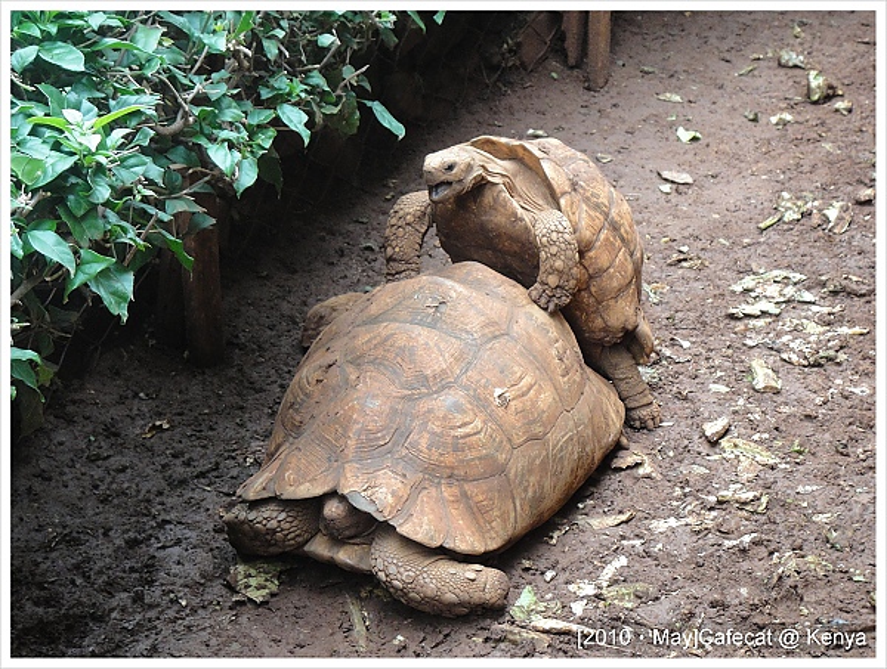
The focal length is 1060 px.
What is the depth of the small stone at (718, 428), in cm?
398.0
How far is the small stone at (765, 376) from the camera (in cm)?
428.9
